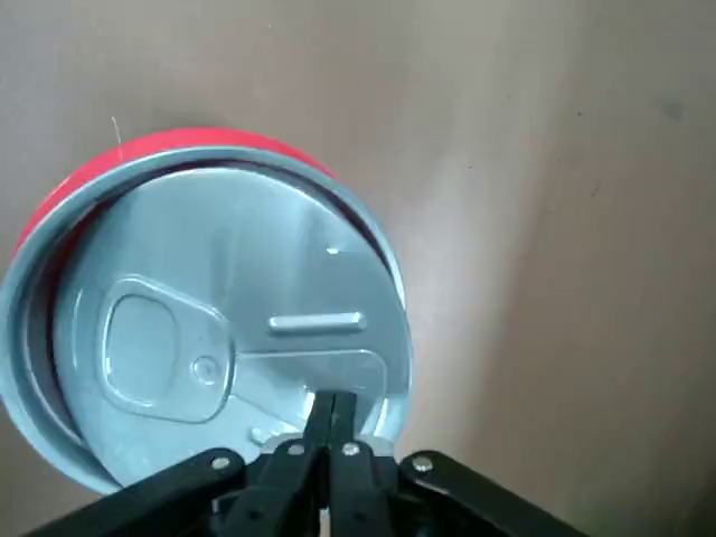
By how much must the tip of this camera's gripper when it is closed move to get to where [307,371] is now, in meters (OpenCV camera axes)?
(-0.012, -0.014, 0.008)

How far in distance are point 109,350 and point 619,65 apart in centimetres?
57.9

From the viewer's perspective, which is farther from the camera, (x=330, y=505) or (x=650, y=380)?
(x=650, y=380)

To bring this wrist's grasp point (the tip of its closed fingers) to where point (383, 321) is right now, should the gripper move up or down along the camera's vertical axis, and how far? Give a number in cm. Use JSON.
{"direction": "up", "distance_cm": 3.3}

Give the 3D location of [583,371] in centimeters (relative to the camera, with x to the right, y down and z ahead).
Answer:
(31.4, 13.7, 60.7)

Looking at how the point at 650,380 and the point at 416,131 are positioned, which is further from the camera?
the point at 650,380

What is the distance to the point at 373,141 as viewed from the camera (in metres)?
0.40

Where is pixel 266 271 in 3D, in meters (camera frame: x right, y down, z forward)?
(-0.033, -0.001, 0.156)

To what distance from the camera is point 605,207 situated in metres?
0.54

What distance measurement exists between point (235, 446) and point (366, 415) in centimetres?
5.1

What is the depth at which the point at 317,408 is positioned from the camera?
13.7cm

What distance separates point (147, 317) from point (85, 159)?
230 mm

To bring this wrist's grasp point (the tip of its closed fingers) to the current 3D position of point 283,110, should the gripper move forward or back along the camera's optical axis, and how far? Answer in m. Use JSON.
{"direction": "forward", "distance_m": 0.209}

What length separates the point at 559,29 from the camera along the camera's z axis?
45.0 centimetres

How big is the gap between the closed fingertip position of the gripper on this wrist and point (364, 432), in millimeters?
20

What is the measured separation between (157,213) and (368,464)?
10.8cm

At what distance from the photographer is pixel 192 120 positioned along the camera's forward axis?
1.118 ft

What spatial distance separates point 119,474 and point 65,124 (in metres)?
0.27

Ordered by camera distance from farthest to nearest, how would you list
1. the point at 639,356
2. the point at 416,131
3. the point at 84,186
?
the point at 639,356 → the point at 416,131 → the point at 84,186

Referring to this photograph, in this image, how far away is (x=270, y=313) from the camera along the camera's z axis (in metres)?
0.16

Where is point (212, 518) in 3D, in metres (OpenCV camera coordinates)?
(-0.033, 0.054, 0.096)

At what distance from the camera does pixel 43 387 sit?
0.16 metres

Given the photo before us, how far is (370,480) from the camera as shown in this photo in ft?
0.31

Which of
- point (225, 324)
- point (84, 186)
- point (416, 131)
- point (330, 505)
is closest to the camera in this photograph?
point (330, 505)

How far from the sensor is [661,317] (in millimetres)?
645

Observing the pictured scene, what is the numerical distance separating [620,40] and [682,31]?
102 mm

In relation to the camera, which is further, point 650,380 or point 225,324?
point 650,380
